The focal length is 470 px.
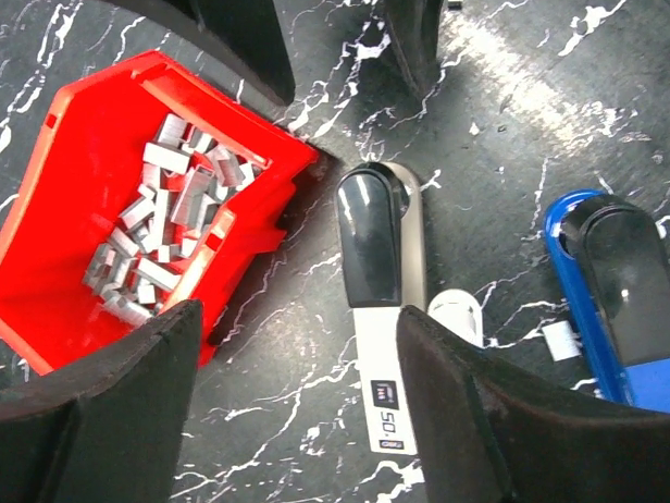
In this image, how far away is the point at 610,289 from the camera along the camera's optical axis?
18.5 centimetres

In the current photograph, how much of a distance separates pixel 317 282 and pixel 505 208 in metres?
0.111

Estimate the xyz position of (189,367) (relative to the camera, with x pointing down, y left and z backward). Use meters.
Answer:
(0.033, 0.042, -0.132)

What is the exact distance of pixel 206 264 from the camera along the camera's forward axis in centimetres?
21.7

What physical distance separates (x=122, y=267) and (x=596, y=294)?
0.908ft

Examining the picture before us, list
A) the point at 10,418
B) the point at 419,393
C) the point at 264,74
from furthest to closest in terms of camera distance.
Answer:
1. the point at 264,74
2. the point at 419,393
3. the point at 10,418

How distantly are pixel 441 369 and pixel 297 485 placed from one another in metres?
0.229

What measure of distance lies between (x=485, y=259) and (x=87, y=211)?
9.29 inches

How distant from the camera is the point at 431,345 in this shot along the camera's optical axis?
11.1 cm

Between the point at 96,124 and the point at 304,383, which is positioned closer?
the point at 96,124

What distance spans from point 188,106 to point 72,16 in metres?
0.159

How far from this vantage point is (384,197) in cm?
20.7

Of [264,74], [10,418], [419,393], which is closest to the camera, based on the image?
[10,418]

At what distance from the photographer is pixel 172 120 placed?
0.940ft

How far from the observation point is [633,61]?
0.230 metres

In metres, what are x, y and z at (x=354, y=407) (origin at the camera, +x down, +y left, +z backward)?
(0.092, -0.011, -0.278)

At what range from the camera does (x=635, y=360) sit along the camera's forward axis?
19.1 centimetres

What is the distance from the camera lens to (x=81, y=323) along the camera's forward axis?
292mm

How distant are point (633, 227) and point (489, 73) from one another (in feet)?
0.365

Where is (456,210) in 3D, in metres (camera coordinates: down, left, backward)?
(-0.022, -0.064, -0.256)

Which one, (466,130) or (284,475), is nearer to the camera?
(466,130)

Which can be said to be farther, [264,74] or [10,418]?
[264,74]

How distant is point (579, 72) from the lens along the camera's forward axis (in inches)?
9.32
